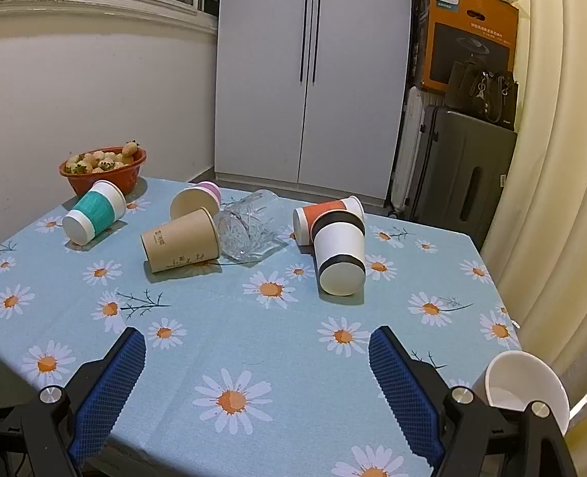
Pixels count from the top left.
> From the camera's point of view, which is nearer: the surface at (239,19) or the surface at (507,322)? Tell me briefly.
That would be the surface at (507,322).
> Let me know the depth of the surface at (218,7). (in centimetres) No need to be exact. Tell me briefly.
Close to 139 cm.
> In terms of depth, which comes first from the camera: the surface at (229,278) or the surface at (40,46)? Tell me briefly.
That's the surface at (229,278).
